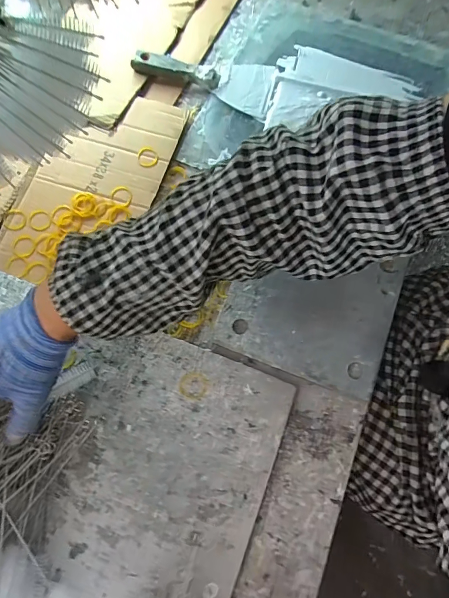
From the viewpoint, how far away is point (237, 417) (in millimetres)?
404

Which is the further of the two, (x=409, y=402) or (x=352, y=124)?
(x=409, y=402)

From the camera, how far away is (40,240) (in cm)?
46.8

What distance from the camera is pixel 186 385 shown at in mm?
414

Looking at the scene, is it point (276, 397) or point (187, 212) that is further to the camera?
point (276, 397)

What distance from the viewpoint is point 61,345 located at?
0.32 meters

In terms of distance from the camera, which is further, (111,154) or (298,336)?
(111,154)

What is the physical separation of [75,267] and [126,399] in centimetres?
17.8

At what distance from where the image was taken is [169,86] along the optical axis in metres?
0.54

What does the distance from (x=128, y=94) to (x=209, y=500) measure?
530 millimetres

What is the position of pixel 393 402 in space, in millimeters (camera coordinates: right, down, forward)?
(211, 129, 464)

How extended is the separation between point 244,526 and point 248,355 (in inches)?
6.83

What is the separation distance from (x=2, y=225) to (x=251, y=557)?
48.0cm

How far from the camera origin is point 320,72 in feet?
1.83

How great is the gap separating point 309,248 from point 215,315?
6.97 inches

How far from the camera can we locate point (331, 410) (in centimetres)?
41.8

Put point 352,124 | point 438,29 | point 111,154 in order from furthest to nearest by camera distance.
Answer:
1. point 438,29
2. point 111,154
3. point 352,124

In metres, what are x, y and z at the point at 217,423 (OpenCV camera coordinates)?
(-0.008, 0.134, 0.403)

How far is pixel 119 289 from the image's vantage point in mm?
301

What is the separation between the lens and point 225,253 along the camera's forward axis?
0.975 feet

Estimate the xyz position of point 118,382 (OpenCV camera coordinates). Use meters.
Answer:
(-0.118, 0.093, 0.415)

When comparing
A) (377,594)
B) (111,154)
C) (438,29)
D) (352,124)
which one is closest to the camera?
(352,124)

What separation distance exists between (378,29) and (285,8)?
0.15 m
